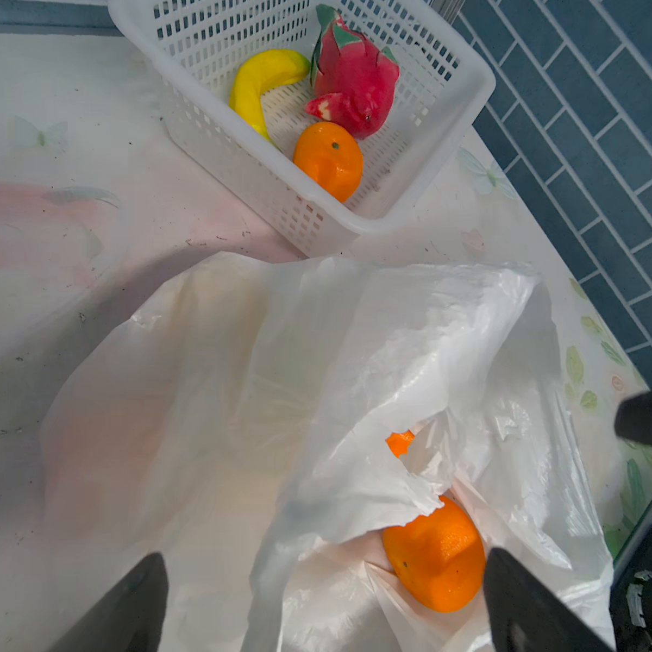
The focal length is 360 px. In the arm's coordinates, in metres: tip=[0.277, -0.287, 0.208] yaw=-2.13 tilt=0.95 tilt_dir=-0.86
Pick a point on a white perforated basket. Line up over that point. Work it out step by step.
White perforated basket: pixel (197, 37)
Where the gripper would land: (295, 551)
Error right in the picture ~ -0.074 m
Error up in the picture ~ 0.392 m
Picture right, in the arm's axes = (cos(yaw), sin(yaw)) = (cos(-2.13), sin(-2.13)) = (-0.531, -0.848)
Picture up, in the arm's axes = (-sin(yaw), cos(yaw)) = (0.848, -0.531)
Move = error right * picture right + error up * picture up = -0.074 * (-0.531, -0.848) + 0.392 * (0.848, -0.531) = (0.372, -0.145) m
New position = tip + move = (0.277, -0.287) + (0.372, -0.145) = (0.649, -0.432) m
Length of the move = sqrt(0.372**2 + (-0.145)**2) = 0.399 m
Lined up before moving (within 0.02 m)? 0.399 >= 0.02, so no
